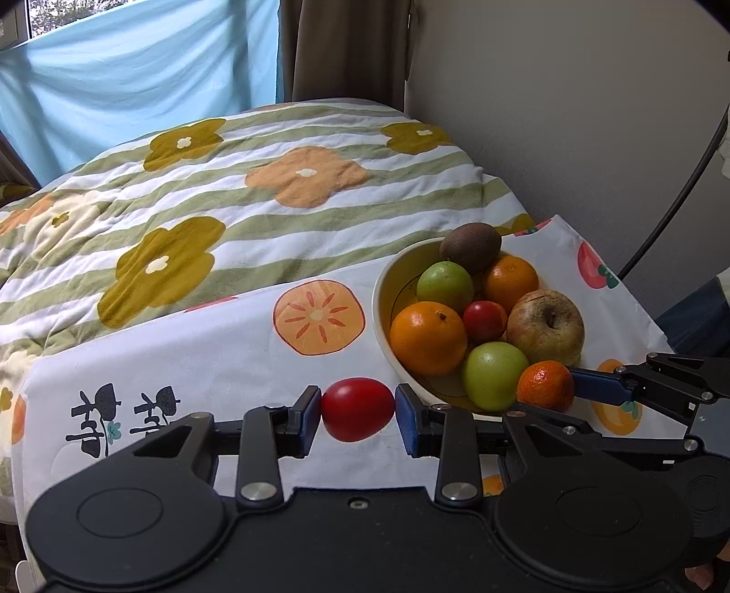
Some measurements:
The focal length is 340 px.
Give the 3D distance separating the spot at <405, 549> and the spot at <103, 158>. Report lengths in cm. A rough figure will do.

127 cm

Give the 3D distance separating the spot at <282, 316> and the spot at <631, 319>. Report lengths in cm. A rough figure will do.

39 cm

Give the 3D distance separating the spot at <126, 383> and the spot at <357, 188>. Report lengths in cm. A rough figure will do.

65 cm

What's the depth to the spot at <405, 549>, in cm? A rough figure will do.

5 cm

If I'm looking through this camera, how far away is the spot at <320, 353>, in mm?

290 mm

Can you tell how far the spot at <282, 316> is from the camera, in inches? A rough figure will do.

12 in

